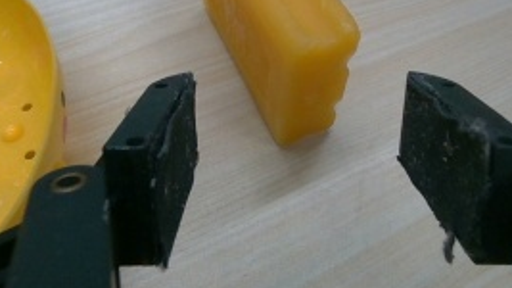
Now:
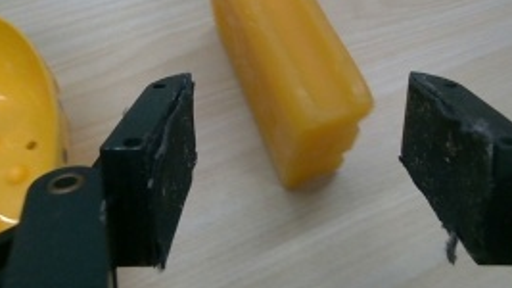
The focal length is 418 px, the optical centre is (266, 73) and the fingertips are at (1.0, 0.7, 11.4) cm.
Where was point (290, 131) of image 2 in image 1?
[281, 70]
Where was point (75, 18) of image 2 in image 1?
[69, 5]
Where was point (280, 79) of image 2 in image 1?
[271, 16]
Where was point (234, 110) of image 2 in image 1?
[226, 81]
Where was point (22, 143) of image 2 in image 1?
[17, 105]
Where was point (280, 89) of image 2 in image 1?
[271, 26]
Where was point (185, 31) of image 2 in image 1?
[176, 14]
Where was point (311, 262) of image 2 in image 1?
[309, 213]
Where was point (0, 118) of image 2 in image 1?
out of view
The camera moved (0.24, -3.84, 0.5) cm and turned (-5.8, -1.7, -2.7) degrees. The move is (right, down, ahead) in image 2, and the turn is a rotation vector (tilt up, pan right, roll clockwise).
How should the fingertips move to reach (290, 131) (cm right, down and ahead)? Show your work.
Match in image 1: (281, 70)
Lens distortion: small
Corrected for the turn = (281, 70) rotated by (5.8, 1.7, 2.7) degrees = (295, 28)
Disparity in y = 28 - 131 = -103 px
Pixels from centre = 28 - 73 = -45 px
Depth = (focal length · move down - pixels from centre · move ahead) / disparity = (418 · (-3.84) - (-45) · 0.5) / (-103) = (-1605.12 - (-22.5)) / (-103) = -1582.62 / (-103) = 15.4 cm
Right of the camera = (x - centre x) · depth / focal length = (290 - 266) · 15.4 / 418 = 0.9 cm
Down from the camera = (y - centre y) · depth / focal length = (131 - 73) · 15.4 / 418 = 2.1 cm
Offset = (right, down, depth) - fingertips = (0.9, 2.1, 15.4) - (1.0, 0.7, 11.4) = (-0.1, 1.4, 4.0) cm
If I closed now, would that point be between the fingertips? no
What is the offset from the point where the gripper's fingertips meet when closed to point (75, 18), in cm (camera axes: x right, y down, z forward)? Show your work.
Match in image 1: (69, 5)
Lens distortion: small
Corrected for the turn = (69, 5) rotated by (5.8, 1.7, 2.7) degrees = (84, -47)
Disparity in y = -47 - 18 = -65 px
Pixels from centre = -47 - 73 = -120 px
Depth = (focal length · move down - pixels from centre · move ahead) / disparity = (418 · (-3.84) - (-120) · 0.5) / (-65) = (-1605.12 - (-60)) / (-65) = -1545.12 / (-65) = 23.8 cm
Right of the camera = (x - centre x) · depth / focal length = (75 - 266) · 23.8 / 418 = -10.9 cm
Down from the camera = (y - centre y) · depth / focal length = (18 - 73) · 23.8 / 418 = -3.1 cm
Offset = (right, down, depth) - fingertips = (-10.9, -3.1, 23.8) - (1.0, 0.7, 11.4) = (-11.9, -3.8, 12.4) cm
If I closed now, would that point be between the fingertips? no
